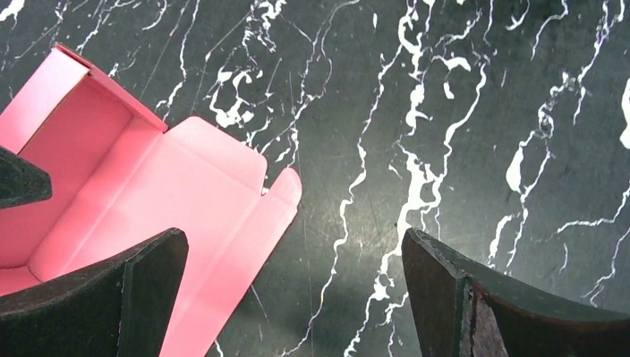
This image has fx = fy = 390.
Camera distance of the spot at pixel (x=202, y=244) (centimeters)?

23.5 cm

The spot at pixel (x=590, y=68) is how far from the camera (centimeters)?

24.6 cm

What distance separates the spot at pixel (x=262, y=85) from the camera (centimeters)?

25.8 cm

